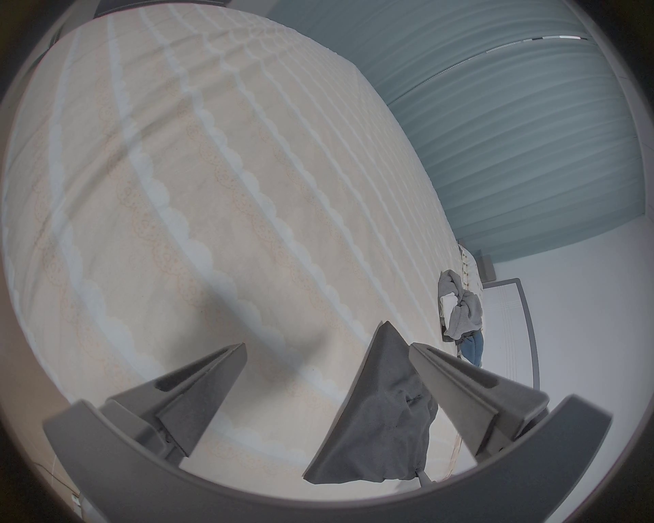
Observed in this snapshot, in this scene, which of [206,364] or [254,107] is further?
[254,107]

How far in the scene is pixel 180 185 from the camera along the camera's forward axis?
106mm

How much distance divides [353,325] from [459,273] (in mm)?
1031

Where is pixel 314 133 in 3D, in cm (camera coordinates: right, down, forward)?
(-1.9, -19.9, 23.7)

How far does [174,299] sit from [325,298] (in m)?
0.134

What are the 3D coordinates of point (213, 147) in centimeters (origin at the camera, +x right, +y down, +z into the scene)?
(-10.5, -10.6, 12.9)

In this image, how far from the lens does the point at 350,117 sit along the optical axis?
0.352 metres

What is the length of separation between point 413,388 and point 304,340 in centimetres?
20.4

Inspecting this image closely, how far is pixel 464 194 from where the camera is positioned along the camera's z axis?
1.174 meters

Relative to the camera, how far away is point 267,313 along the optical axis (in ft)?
0.448

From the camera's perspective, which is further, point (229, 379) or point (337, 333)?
point (337, 333)

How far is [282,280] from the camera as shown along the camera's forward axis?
0.506ft

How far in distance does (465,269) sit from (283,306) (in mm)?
1319

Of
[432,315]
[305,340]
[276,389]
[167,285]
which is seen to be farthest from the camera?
[432,315]

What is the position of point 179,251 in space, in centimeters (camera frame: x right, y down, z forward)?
(-10.1, -0.8, 10.0)

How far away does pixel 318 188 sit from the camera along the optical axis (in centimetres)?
21.4

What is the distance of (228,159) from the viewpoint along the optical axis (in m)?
0.138

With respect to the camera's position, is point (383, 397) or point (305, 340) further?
point (383, 397)

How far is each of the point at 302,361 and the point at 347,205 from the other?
8.04 inches

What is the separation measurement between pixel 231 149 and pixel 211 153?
0.021 metres

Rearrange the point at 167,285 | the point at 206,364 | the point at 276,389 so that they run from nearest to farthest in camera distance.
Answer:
the point at 206,364 → the point at 167,285 → the point at 276,389

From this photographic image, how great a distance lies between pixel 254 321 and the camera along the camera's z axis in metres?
0.127

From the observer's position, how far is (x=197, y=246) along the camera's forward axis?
110 millimetres
